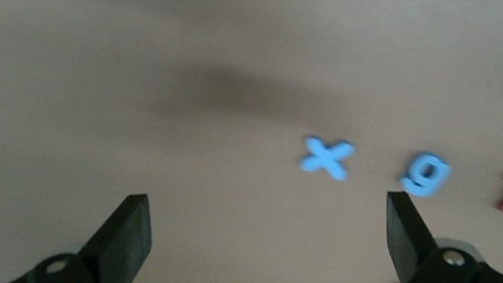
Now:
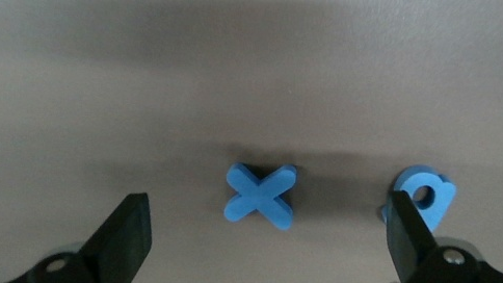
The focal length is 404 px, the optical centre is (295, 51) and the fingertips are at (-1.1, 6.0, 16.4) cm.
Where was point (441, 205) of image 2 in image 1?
[439, 178]
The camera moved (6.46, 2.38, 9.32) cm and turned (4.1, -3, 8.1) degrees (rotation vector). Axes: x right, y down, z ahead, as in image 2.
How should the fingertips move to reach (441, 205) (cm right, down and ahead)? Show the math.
In image 1: (439, 178)
Lens distortion: small
Corrected for the turn = (439, 178) rotated by (-4.1, 3, -8.1) degrees = (487, 189)
Parallax in x = 487 - 441 = 46 px
Pixels from centre = 487 - 295 = 192 px
Depth = (focal length · move right - pixels from centre · move ahead) / parallax = (404 · 6.46 - 192 · 9.32) / 46 = (2609.84 - 1789.44) / 46 = 820.4 / 46 = 17.8 cm
Right of the camera = (x - centre x) · depth / focal length = (441 - 295) · 17.8 / 404 = 6.4 cm
Down from the camera = (y - centre y) · depth / focal length = (205 - 51) · 17.8 / 404 = 6.8 cm
From the fingertips = (right, down, depth) - fingertips = (6.4, 6.8, 17.8) - (-1.1, 6.0, 16.4) = (7.5, 0.8, 1.4) cm
Would the fingertips close on that exact spot? no
